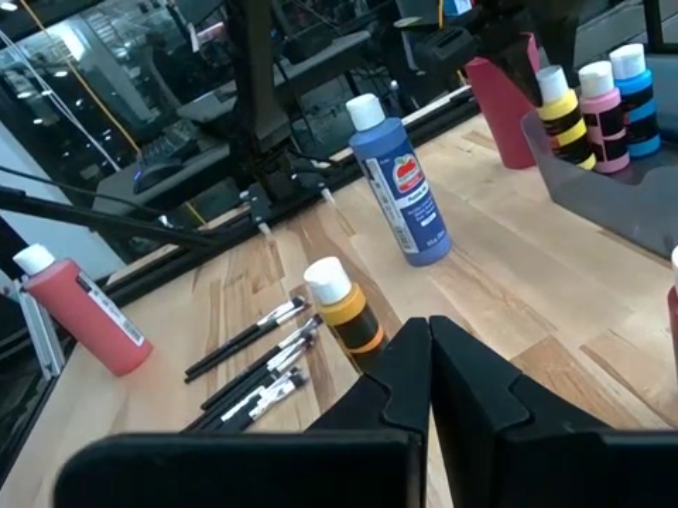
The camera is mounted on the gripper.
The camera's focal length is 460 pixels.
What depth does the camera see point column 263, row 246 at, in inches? 26.7
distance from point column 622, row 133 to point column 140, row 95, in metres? 3.801
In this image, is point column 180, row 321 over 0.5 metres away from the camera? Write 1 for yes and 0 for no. 1
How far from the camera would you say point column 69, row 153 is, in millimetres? 3560
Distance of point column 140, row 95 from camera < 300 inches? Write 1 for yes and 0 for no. 1
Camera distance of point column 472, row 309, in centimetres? 36.1
